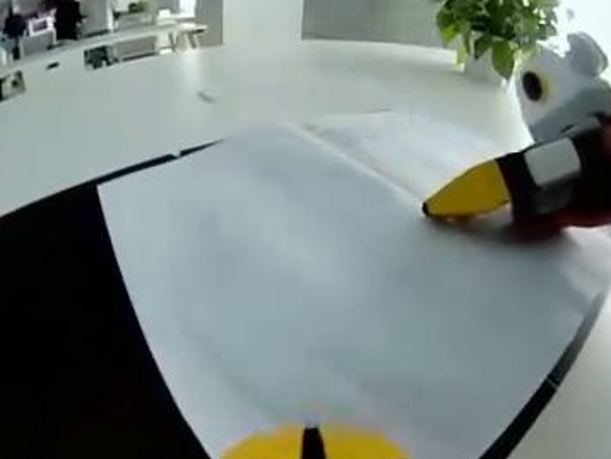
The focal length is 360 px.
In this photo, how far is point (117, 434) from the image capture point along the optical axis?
108 millimetres

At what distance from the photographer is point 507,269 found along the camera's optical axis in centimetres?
18.4

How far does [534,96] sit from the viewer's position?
0.694 feet

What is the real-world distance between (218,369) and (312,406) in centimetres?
4.2

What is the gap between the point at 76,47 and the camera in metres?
1.785

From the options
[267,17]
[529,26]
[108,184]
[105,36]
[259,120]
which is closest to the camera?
[108,184]

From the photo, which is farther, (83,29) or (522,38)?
(83,29)

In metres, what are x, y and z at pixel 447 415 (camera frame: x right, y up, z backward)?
(0.056, -0.072, -0.119)

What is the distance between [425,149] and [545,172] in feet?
0.481

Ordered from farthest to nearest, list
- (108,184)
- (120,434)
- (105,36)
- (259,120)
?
(105,36), (259,120), (108,184), (120,434)

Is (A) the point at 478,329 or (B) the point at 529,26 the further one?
(B) the point at 529,26

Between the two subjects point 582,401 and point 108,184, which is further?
point 108,184

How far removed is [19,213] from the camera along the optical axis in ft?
0.755

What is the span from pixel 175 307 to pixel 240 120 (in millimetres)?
267

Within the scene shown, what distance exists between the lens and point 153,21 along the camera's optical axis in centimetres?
335.4

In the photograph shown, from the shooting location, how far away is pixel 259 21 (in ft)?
8.387

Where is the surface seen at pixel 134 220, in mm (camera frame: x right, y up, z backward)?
(-113, 8, -221)

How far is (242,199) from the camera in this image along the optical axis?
24.0 centimetres

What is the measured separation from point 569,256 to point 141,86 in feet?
2.084

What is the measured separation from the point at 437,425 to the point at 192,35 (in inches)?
107.46

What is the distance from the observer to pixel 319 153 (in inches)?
11.36

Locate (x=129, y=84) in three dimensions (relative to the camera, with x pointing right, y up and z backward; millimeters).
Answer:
(-321, 271, -569)

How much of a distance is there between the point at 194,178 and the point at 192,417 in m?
0.187
